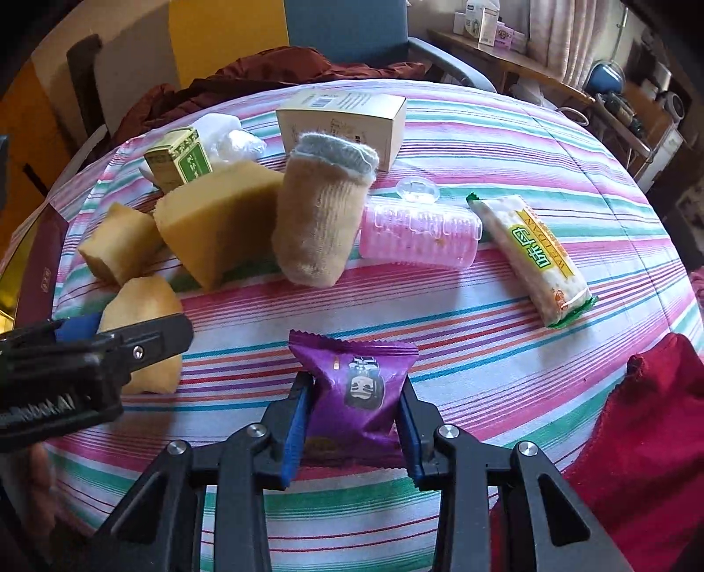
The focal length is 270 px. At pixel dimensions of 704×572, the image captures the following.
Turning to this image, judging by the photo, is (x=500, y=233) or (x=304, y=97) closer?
(x=500, y=233)

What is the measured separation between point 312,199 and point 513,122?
0.35 m

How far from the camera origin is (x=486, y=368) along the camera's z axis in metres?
0.13

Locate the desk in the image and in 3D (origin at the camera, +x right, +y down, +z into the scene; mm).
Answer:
(505, 334), at (89, 15, 137)

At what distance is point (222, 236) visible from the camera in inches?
5.27

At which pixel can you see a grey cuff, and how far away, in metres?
(320, 211), 0.116 metres

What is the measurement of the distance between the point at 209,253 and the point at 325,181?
0.248ft

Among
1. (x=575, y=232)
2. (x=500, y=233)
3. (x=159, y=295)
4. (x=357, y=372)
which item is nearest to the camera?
(x=357, y=372)

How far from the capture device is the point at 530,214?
15.5 centimetres

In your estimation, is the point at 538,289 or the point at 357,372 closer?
the point at 357,372

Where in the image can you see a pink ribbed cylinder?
(419,237)

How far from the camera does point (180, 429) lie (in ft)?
0.39

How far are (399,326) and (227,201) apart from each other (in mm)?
113

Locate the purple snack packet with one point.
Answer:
(359, 391)

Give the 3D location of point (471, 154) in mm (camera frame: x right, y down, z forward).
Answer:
(117, -149, 213)

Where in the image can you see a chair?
(343,31)

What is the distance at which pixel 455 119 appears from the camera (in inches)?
9.57

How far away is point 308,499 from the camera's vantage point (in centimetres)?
10.5

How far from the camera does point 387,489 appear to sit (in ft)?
0.35

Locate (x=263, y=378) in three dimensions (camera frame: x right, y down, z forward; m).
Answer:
(-0.045, 0.036, 0.131)

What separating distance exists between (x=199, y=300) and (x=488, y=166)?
10.42 inches

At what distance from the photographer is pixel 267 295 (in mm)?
152
